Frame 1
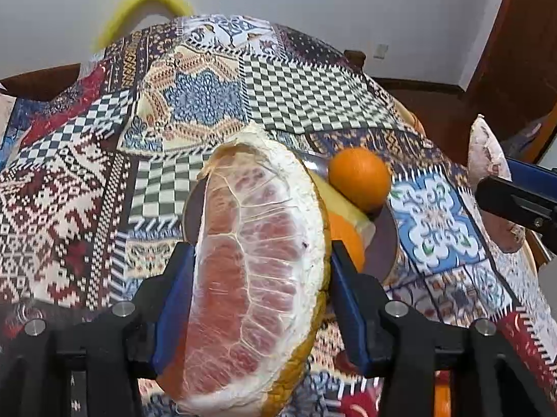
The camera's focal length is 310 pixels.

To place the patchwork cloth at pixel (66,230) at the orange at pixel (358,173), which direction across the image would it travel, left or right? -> Right.
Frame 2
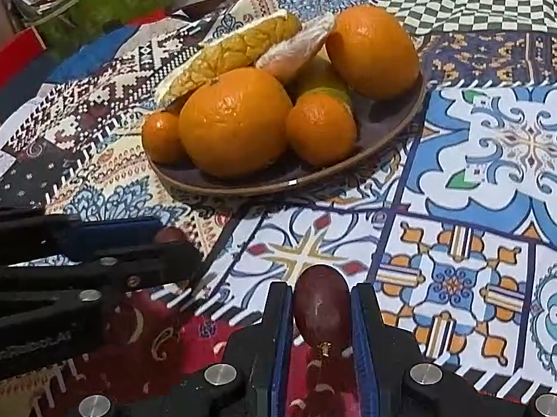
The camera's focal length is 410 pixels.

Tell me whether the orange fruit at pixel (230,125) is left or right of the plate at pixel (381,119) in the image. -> Left.
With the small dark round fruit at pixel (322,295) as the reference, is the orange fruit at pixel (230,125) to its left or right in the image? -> Left.
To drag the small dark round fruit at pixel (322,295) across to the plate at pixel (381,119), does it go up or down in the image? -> Up.
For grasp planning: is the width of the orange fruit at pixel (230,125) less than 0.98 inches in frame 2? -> No.
